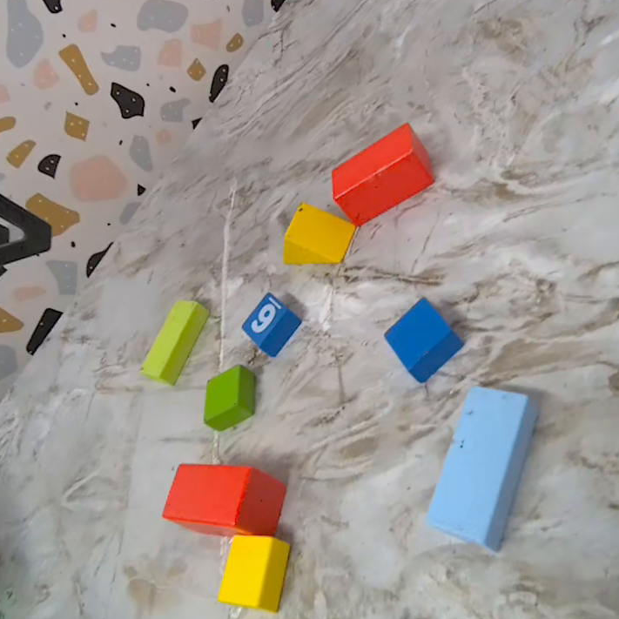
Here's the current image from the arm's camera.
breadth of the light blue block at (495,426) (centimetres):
3.0
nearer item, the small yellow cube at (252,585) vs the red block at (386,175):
small yellow cube
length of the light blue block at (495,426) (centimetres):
6.0
